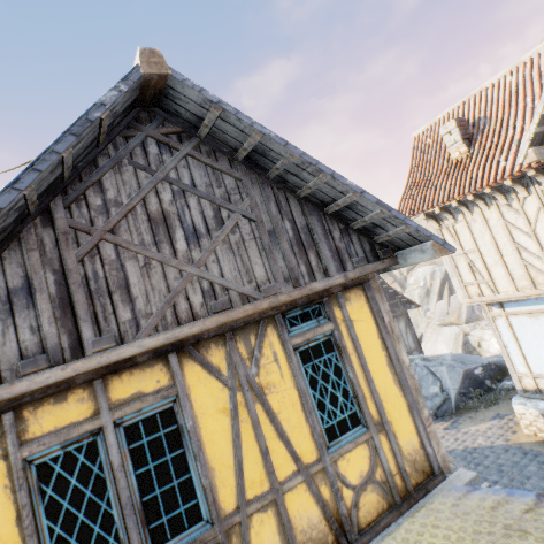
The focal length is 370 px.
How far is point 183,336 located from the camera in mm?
3896

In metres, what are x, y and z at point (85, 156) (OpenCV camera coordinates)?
(-2.04, -1.26, 3.72)

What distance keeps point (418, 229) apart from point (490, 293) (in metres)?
7.40

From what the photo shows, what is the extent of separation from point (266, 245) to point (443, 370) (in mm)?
13532

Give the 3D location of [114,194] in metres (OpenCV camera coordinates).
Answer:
(-1.76, -0.86, 3.86)

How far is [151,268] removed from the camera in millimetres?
3913

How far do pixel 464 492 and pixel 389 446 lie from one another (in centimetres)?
90

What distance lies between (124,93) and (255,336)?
10.3ft

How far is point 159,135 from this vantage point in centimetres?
423

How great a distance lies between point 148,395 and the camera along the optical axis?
154 inches

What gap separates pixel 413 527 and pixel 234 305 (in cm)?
318

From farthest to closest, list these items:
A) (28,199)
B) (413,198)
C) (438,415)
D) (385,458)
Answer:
(438,415)
(413,198)
(385,458)
(28,199)

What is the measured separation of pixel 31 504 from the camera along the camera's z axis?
3257mm

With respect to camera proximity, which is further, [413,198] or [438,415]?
[438,415]

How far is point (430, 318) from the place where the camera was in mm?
45175

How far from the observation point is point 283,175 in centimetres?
483

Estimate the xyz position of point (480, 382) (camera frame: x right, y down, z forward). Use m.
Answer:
(7.84, 4.09, 15.45)

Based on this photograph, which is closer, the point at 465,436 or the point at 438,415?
the point at 465,436

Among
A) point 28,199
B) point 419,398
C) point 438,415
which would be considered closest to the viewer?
point 28,199

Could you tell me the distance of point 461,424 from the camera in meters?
13.6

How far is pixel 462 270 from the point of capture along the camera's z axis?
38.2ft

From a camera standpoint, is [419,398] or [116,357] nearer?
[116,357]

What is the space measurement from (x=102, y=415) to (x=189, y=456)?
1.01 m
